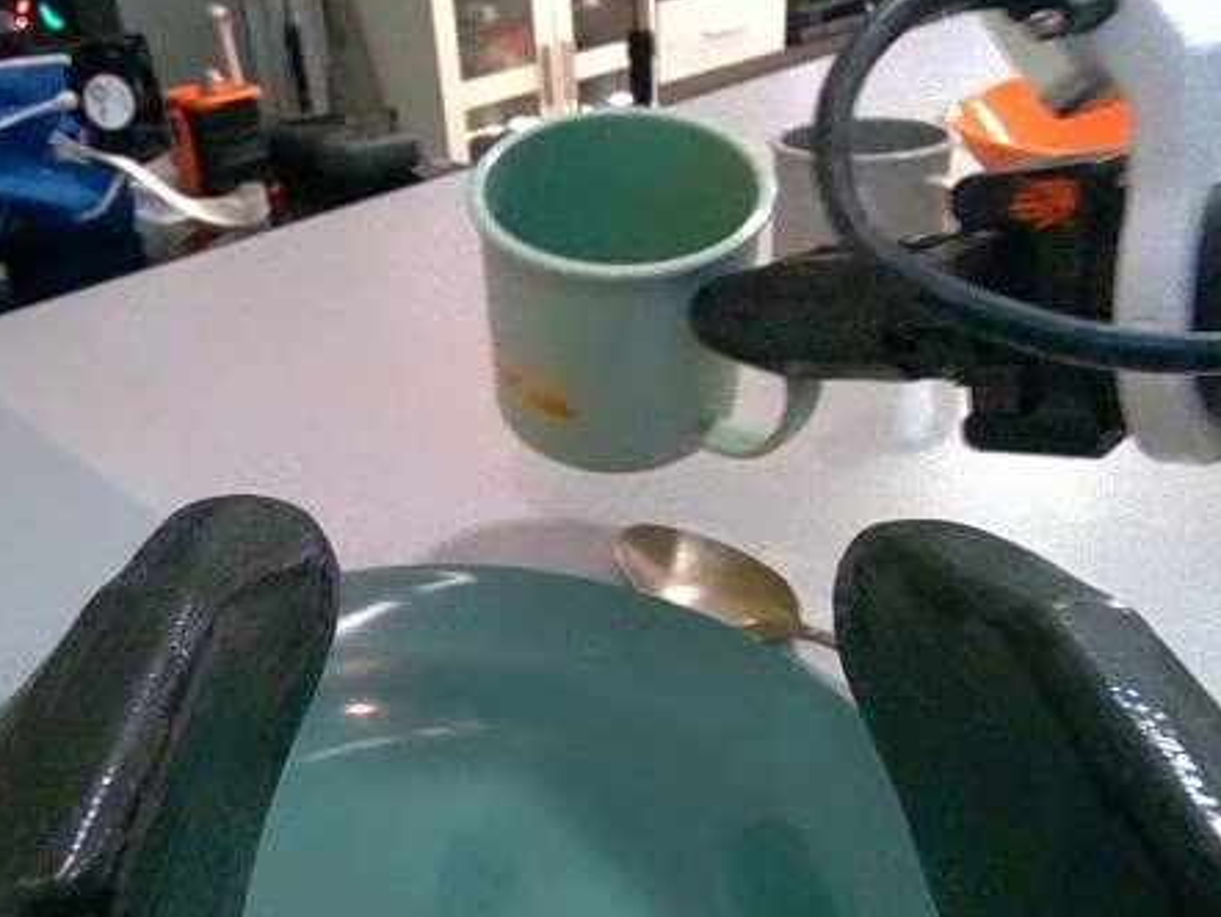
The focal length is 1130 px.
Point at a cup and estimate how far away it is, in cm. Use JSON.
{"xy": [617, 211], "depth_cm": 34.2}
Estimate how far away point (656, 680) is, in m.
0.270
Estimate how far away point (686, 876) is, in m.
0.235
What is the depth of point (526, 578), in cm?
29.3
